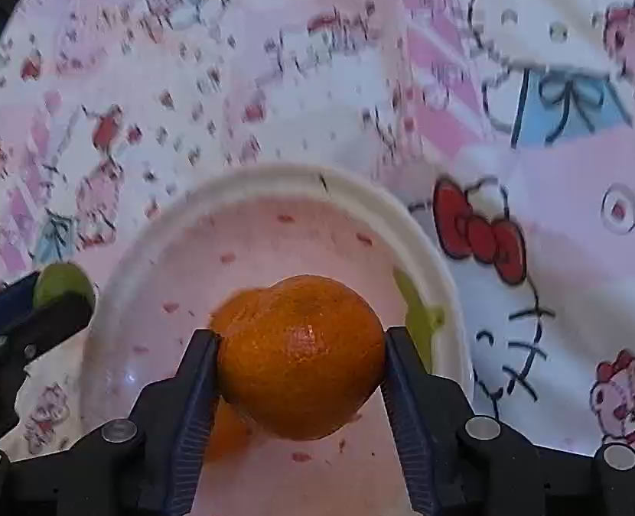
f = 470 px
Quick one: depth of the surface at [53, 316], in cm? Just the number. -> 17.6
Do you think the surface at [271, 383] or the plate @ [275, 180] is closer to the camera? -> surface at [271, 383]
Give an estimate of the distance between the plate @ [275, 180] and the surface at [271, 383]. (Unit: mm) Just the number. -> 133
